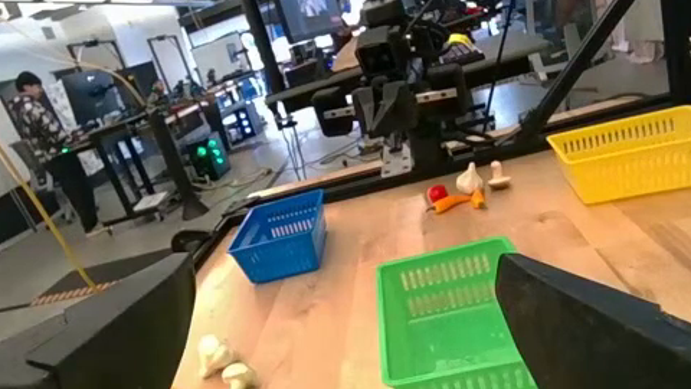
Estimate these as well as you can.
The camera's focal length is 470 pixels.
farther one between pixel 65,368 and pixel 219,39	pixel 219,39
pixel 213,270 to pixel 556,7 dist	3840 millimeters
pixel 645,317 vs pixel 559,183 farther	pixel 559,183
pixel 213,270 z-depth	664 millimeters
pixel 534,113 distance from viewpoint	711 millimeters
